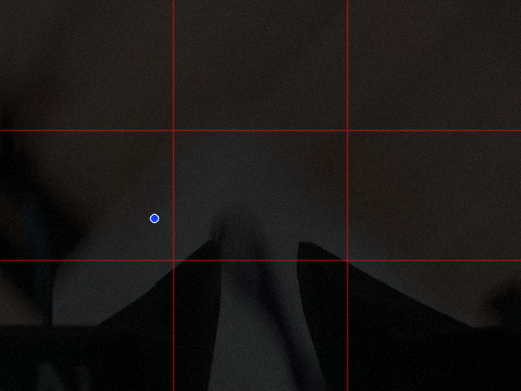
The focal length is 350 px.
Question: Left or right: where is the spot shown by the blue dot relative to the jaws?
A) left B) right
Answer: A

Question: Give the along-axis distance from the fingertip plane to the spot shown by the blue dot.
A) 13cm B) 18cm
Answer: A

